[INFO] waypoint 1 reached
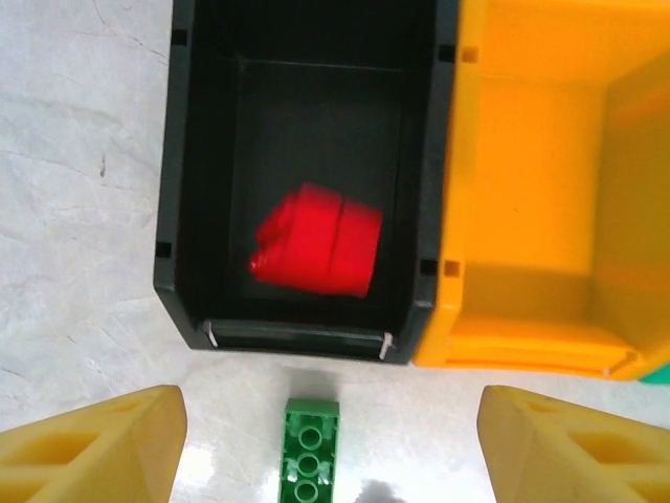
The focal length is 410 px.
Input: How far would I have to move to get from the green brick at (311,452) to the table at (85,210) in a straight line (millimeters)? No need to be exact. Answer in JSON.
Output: {"estimate_mm": 200}
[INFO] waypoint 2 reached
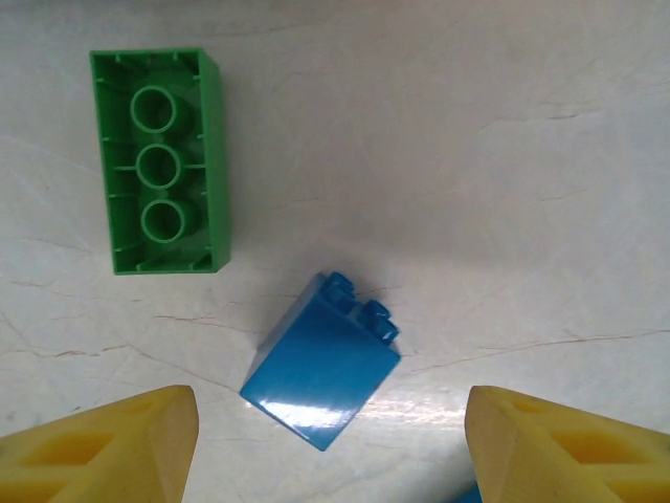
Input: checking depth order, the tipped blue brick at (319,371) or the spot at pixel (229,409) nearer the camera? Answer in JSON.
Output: {"estimate": "tipped blue brick at (319,371)"}
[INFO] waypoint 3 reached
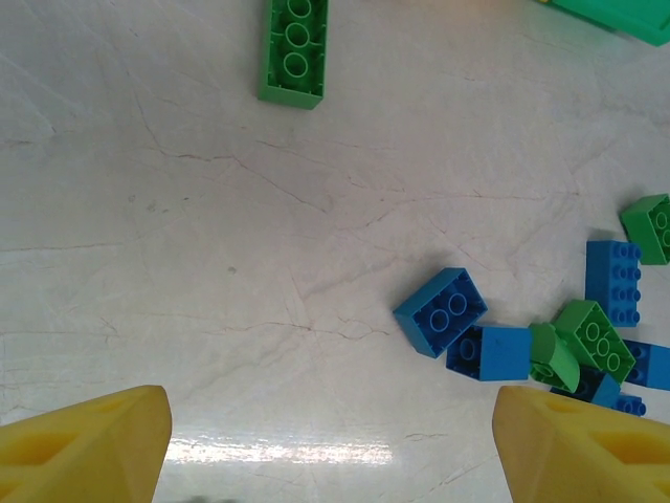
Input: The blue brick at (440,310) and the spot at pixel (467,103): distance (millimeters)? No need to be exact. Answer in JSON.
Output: {"estimate_mm": 144}
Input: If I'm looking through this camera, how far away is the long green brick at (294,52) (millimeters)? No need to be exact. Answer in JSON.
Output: {"estimate_mm": 211}
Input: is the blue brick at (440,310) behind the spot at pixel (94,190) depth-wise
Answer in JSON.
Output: {"estimate": true}
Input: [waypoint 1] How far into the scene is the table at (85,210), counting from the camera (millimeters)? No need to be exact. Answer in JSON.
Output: {"estimate_mm": 253}
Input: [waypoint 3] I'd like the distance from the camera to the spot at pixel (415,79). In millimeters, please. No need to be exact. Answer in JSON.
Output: {"estimate_mm": 264}
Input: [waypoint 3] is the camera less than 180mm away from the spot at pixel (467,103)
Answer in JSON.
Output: {"estimate": false}
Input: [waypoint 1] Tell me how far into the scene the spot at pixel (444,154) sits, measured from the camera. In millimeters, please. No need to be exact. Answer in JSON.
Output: {"estimate_mm": 170}
